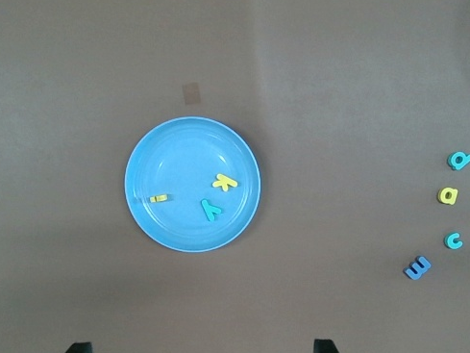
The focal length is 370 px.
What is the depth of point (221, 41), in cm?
53.7
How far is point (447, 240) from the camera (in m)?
0.578
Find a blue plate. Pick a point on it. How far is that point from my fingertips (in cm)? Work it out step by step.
Where the fingertips would meet: pixel (205, 348), depth ≈ 16.4 cm
Blue plate: pixel (175, 163), depth ≈ 55.4 cm
Forward = object depth - fingertip depth = 55.4 - 16.4 = 39.0 cm
Right of the fingertips ≈ -6.9 cm
Down from the fingertips ≈ -12.6 cm
Distance = √(forward² + right² + down²) = √(39.0² + (-6.9)² + (-12.6)²) = 41.6 cm
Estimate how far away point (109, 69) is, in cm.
54.1
